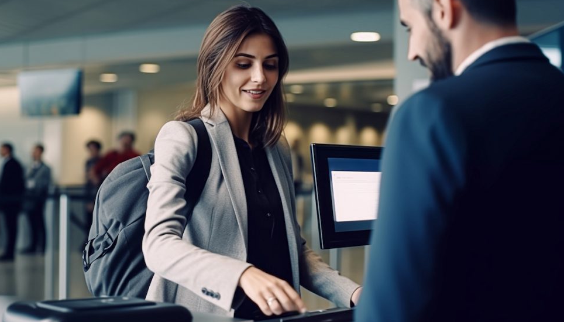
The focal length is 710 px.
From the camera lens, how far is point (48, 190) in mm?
10693

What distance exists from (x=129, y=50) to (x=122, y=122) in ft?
17.7

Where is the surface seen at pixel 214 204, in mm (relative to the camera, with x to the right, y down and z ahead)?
(-151, 97, 1583)

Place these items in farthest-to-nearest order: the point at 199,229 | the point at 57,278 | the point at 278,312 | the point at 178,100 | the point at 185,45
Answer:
the point at 178,100 → the point at 185,45 → the point at 57,278 → the point at 199,229 → the point at 278,312

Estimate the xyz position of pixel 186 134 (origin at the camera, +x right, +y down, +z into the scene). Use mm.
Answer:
(-211, -59, 1571)

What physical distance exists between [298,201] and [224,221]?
913cm

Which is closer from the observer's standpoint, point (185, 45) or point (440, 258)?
point (440, 258)

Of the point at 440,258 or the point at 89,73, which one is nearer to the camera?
the point at 440,258

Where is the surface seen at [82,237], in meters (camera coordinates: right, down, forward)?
(-3.03, 1.17, 10.77)

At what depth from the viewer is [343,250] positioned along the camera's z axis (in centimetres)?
1013

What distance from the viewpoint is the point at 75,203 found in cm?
1064

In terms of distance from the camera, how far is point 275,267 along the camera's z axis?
1668mm

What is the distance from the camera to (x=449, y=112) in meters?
0.75

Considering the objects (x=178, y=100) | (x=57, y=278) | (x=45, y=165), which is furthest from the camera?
(x=178, y=100)

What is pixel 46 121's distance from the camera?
12.8m

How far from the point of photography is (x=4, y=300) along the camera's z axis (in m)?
2.27

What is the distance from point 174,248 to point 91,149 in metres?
9.79

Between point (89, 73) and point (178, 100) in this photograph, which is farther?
point (178, 100)

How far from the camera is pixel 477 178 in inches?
29.8

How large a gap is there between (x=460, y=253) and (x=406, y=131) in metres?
0.14

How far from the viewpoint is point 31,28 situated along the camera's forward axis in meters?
9.35

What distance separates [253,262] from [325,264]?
250mm

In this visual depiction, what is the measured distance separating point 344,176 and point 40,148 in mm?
10051
